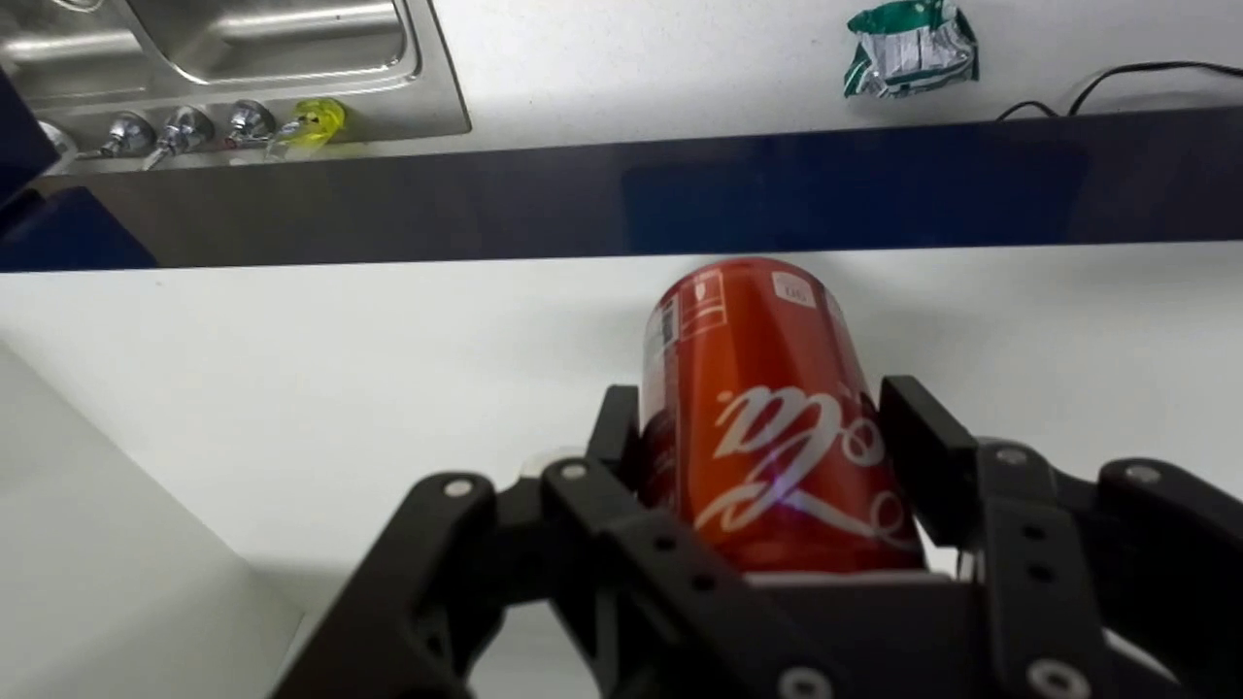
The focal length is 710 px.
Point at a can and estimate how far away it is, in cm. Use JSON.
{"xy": [757, 331], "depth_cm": 15.7}
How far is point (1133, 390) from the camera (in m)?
0.238
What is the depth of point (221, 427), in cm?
33.9
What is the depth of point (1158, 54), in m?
0.770
